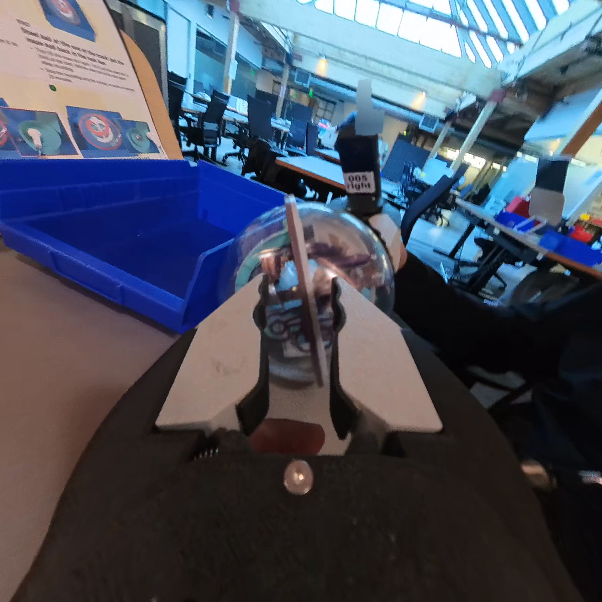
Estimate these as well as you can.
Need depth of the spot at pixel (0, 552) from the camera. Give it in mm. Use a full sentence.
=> In this image, the depth of the spot at pixel (0, 552) is roughly 121 millimetres.
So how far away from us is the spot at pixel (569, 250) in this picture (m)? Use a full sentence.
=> The estimated depth of the spot at pixel (569, 250) from the camera is 1.638 metres.
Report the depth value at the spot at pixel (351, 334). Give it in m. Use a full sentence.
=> The spot at pixel (351, 334) lies at roughly 0.090 metres from the camera.
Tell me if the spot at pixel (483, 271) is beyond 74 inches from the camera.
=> Yes.
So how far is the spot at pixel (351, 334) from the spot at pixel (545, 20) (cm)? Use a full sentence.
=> Taking depth into account, the spot at pixel (351, 334) and the spot at pixel (545, 20) are 801.4 centimetres apart.
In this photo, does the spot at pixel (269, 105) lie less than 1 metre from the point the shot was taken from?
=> No.
